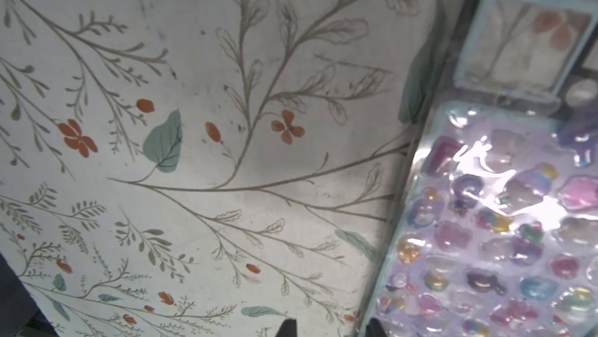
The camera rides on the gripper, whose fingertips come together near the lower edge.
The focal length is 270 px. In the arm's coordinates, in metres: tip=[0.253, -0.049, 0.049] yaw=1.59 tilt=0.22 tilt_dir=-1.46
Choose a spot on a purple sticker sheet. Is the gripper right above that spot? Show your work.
Purple sticker sheet: at (528, 251)
Spot straight below the gripper: (344, 259)
Offset right in the image: about 0.070 m
Offset up in the image: about 0.019 m
Image right, in the arm's axes = (cos(yaw), sin(yaw)) = (cos(1.59), sin(1.59)) = (-0.019, 1.000)
Image up, in the arm's axes = (-sin(yaw), cos(yaw)) = (-1.000, -0.019)
Move = offset right * image right + offset up * image up = 0.070 * (-0.019, 1.000) + 0.019 * (-1.000, -0.019) = (-0.020, 0.070) m
Target = tip + move = (0.253, -0.049) + (-0.020, 0.070) = (0.233, 0.021) m
Distance to move = sqrt((-0.020)^2 + 0.070^2) = 0.073 m
Lined up (within 0.02 m)? 0.073 >= 0.02, so no
